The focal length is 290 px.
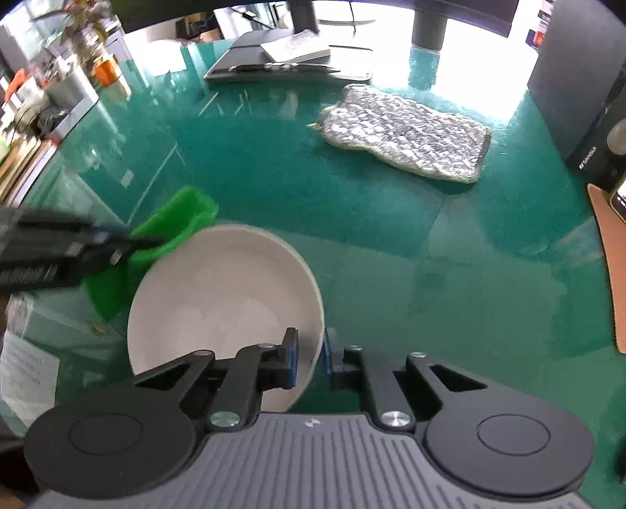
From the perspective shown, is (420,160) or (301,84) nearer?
(420,160)

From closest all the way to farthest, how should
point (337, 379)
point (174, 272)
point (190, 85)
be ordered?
1. point (337, 379)
2. point (174, 272)
3. point (190, 85)

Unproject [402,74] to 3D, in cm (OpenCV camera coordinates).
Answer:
(12.3, -25.4, 31.4)

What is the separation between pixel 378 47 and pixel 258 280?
422mm

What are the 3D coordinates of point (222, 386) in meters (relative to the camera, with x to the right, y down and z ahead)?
(-0.023, 0.032, 0.070)

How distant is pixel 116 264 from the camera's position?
0.137 meters

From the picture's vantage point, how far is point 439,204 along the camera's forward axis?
22.6 centimetres

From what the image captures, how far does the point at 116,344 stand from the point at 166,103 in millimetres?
329

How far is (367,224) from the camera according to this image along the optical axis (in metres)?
0.223

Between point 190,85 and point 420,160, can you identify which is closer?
point 420,160

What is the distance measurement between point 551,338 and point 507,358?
0.053 metres

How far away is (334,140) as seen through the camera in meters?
0.256

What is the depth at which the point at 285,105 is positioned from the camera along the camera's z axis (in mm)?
295

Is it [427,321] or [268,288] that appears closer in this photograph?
[268,288]

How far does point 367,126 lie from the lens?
26.0cm

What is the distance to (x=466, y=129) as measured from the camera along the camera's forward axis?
0.798ft

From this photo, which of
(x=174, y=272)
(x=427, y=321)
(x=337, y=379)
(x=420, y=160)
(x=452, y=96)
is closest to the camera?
(x=337, y=379)

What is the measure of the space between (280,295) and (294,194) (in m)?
0.121

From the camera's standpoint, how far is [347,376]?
0.096 m

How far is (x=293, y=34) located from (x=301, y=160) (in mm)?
287

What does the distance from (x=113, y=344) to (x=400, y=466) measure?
0.792 feet

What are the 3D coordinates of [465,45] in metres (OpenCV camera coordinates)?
(0.303, -0.427, 0.383)

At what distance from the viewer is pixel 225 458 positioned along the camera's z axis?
0.144 ft
